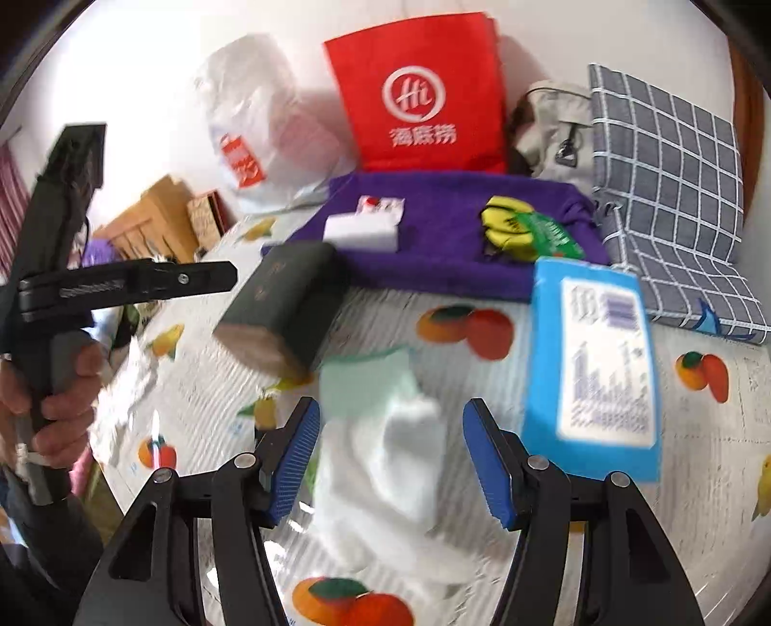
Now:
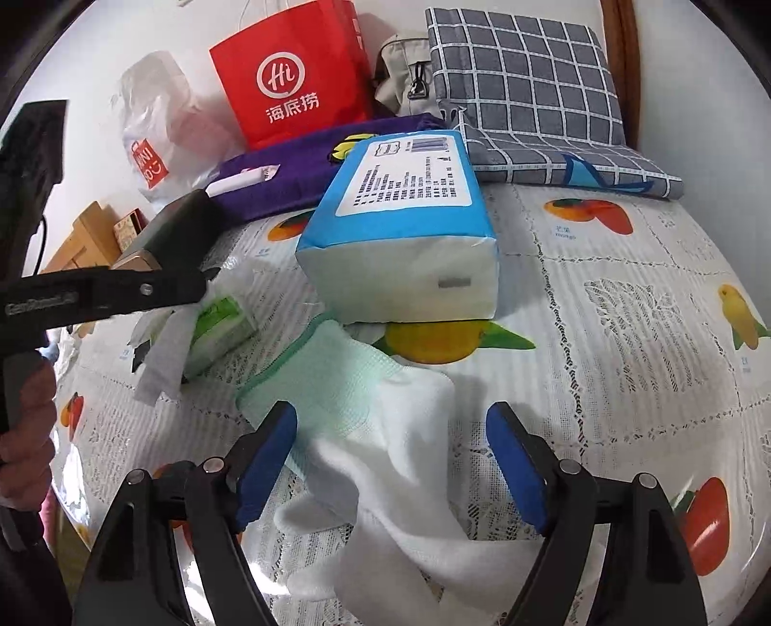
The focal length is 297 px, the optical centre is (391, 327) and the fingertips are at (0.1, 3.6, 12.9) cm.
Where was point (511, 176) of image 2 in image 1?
[657, 319]
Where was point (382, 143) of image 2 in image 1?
[576, 287]
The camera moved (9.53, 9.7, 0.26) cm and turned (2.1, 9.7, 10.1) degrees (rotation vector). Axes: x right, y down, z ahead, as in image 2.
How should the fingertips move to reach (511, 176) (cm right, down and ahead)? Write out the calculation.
Same point in image 1: (657, 319)
Lens distortion: too large to triangulate
Estimated depth ≈ 22.6 cm
Right of the camera ≈ 10.8 cm
Down from the camera ≈ -13.6 cm
Offset = (right, down, depth) - fingertips = (10.8, -13.6, 22.6) - (0.1, 3.6, 12.9) = (10.7, -17.2, 9.7) cm
Between the fingers? no
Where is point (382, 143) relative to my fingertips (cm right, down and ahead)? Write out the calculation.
Same point in image 1: (576, 287)
Lens distortion: too large to triangulate
Estimated depth ≈ 19.2 cm
Right of the camera ≈ -0.7 cm
Down from the camera ≈ -13.8 cm
Offset = (right, down, depth) - fingertips = (-0.7, -13.8, 19.2) - (0.1, 3.6, 12.9) = (-0.8, -17.4, 6.3) cm
Between the fingers? no
